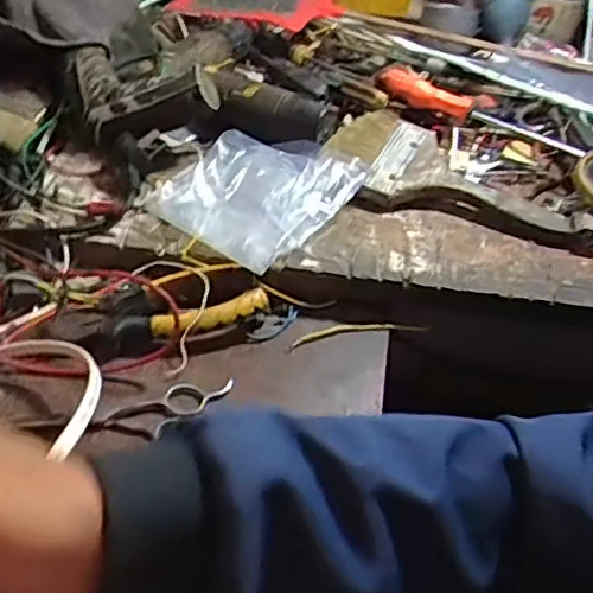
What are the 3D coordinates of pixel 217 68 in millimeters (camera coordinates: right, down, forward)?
(-76, -220, 709)

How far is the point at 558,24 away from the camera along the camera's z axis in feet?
2.775

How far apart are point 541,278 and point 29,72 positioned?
0.475m

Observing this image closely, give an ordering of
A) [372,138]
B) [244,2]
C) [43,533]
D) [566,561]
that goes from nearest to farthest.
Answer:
1. [43,533]
2. [566,561]
3. [372,138]
4. [244,2]

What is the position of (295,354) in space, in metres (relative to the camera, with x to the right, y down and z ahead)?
(0.000, 0.040, 0.511)

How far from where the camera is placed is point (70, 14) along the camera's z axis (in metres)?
0.671

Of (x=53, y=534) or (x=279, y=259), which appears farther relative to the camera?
(x=279, y=259)

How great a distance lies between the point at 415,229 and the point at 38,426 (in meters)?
0.316

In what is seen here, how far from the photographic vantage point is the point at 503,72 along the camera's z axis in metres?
0.737

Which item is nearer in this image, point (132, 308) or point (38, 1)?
point (132, 308)

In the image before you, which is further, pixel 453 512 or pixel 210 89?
pixel 210 89

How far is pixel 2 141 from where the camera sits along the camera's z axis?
0.613 m

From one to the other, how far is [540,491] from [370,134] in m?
0.359

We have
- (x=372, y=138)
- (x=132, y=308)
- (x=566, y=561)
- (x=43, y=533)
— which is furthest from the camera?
(x=372, y=138)

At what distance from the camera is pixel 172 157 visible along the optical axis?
0.638 m

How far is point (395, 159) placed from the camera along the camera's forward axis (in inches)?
24.12

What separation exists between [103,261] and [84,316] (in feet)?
0.186

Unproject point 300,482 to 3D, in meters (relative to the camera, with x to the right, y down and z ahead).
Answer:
(0.002, 0.077, 0.308)

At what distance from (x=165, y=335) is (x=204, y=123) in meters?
0.218

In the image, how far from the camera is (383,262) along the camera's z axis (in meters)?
0.544

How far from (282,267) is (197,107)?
6.48 inches

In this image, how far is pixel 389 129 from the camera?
0.630 m

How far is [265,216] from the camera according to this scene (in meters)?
0.546
